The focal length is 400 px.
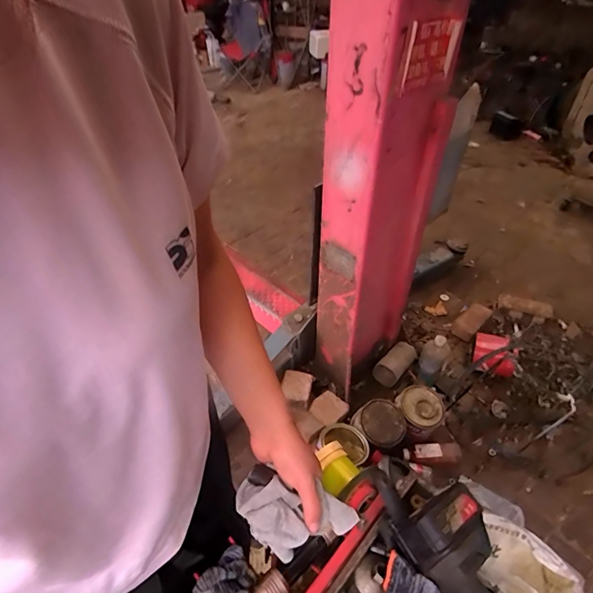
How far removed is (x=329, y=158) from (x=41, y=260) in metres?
0.955

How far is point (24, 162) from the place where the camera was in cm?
16.8

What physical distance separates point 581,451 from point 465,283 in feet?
3.122

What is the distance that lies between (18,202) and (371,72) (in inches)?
33.84

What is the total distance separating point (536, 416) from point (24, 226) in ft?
5.521

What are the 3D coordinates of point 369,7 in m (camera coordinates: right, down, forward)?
(0.145, -0.578, 0.793)

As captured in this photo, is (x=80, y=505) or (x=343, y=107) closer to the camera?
(x=80, y=505)

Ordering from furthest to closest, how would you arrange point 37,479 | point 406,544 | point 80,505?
point 406,544, point 80,505, point 37,479

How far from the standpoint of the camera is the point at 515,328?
1.747 metres

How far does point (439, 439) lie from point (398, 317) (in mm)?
448

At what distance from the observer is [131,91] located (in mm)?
197

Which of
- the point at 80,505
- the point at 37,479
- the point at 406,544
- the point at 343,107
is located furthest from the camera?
the point at 343,107

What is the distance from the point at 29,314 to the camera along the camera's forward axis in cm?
18.6

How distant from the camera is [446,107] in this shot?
986 millimetres

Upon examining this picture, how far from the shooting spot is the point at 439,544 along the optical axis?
1.526 ft

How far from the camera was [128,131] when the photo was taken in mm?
203

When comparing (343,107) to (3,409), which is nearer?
(3,409)

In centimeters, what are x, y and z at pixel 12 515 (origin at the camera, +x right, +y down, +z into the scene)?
(-14.9, 11.5, 20.9)

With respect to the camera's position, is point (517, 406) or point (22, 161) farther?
point (517, 406)

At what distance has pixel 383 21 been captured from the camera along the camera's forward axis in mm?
787

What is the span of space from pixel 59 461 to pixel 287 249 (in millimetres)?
2241

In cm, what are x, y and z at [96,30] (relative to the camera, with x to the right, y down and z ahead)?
(-9.1, -12.1, 18.1)

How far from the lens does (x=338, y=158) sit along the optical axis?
1.030 meters
